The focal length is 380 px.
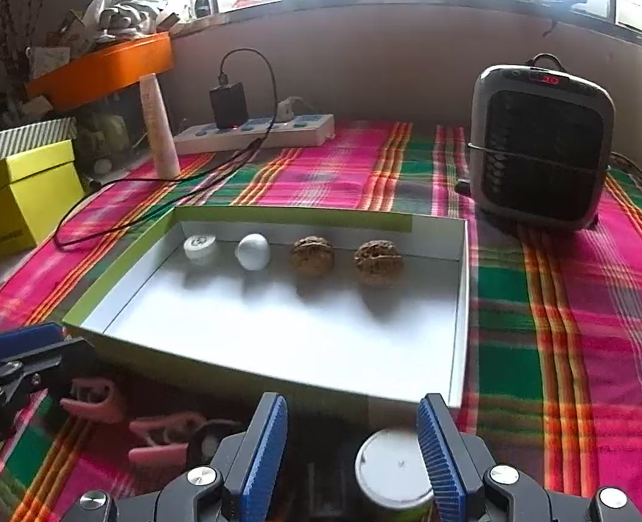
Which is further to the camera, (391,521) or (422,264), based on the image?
(422,264)

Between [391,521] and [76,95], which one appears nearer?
[391,521]

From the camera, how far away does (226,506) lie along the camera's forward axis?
0.222 feet

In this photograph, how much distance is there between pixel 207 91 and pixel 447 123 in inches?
17.19

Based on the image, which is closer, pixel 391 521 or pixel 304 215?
pixel 391 521

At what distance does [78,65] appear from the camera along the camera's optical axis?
1.503ft

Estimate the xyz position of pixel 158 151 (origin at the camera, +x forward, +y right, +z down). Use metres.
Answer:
(0.449, -0.213, -0.146)

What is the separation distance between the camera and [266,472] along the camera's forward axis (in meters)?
0.085

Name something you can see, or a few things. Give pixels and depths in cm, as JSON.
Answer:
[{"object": "heater", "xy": [542, 142], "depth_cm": 24.4}, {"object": "round tin", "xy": [393, 477], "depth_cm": 11.8}]

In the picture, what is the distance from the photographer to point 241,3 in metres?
0.578

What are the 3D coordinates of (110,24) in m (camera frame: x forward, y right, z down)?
(0.447, -0.337, -0.386)

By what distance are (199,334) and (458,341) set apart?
0.158 metres

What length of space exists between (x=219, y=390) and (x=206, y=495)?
113 mm

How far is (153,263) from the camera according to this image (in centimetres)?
29.1

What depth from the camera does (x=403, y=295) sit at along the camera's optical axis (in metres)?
0.237

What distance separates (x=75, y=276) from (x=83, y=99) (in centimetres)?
36.9

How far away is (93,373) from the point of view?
0.215m

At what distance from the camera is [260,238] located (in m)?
0.271
